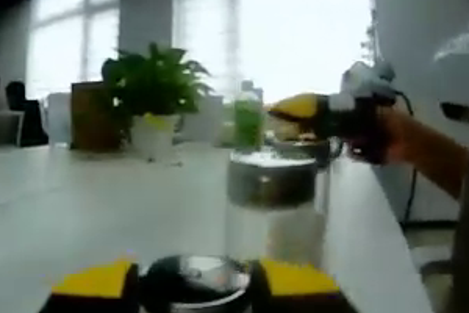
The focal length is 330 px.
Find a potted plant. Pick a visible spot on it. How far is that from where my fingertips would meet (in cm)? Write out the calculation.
Where the fingertips would meet: pixel (191, 245), depth ≈ 12.4 cm
Potted plant: pixel (152, 88), depth ≈ 105.1 cm
Forward = object depth - fingertip depth = 105.1 - 12.4 = 92.7 cm
Right of the fingertips ≈ -14.3 cm
Down from the fingertips ≈ -15.1 cm
Straight-line distance = sqrt(forward^2 + right^2 + down^2) = sqrt(92.7^2 + (-14.3)^2 + (-15.1)^2) = 95.0 cm
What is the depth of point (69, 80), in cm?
356.7
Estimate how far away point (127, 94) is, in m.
1.052
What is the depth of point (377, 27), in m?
2.150
